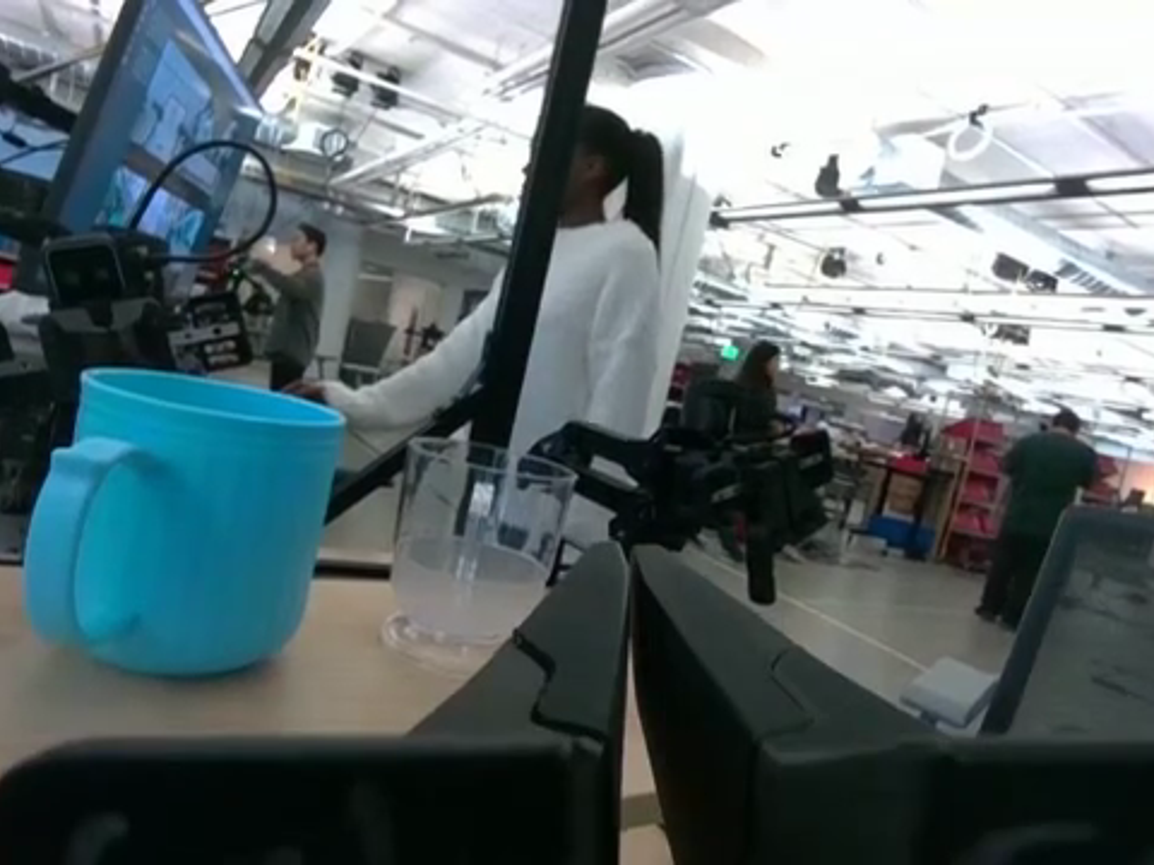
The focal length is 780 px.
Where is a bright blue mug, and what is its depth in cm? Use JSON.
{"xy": [179, 515], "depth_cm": 24.5}
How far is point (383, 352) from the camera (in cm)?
481.9
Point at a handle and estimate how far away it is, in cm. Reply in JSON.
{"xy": [82, 464], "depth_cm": 21.8}
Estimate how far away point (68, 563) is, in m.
0.220
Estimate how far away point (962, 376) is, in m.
5.010
